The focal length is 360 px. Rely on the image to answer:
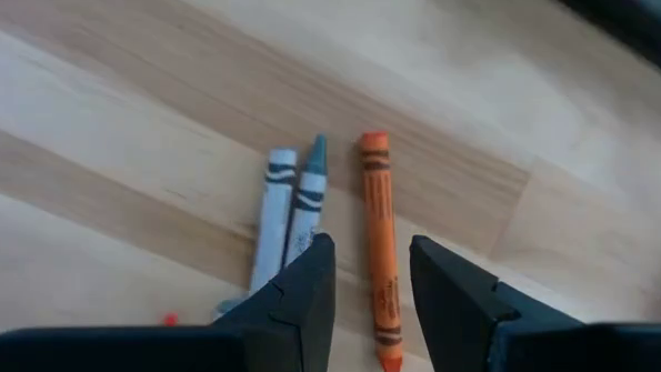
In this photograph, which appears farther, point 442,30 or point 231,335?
point 442,30

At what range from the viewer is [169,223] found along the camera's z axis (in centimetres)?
11.6

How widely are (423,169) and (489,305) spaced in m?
0.07

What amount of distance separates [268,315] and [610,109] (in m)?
0.15

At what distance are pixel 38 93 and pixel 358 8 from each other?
10.1 centimetres

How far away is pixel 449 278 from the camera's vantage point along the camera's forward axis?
0.248ft

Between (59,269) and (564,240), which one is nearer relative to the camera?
(59,269)

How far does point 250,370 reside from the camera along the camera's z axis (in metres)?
0.04

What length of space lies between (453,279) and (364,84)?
7.3cm

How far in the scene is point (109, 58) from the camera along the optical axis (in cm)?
11.0

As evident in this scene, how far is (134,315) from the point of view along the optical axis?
11.7cm

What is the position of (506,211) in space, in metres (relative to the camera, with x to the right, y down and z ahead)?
(0.066, 0.010, 0.133)

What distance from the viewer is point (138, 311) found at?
4.60 inches

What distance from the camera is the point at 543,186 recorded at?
0.440ft

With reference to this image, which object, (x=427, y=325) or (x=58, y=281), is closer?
(x=427, y=325)

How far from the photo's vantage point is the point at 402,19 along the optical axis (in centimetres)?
12.1

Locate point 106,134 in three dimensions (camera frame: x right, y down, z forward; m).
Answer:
(-0.068, -0.015, 0.112)

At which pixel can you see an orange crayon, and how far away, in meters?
(376, 244), 0.123 meters
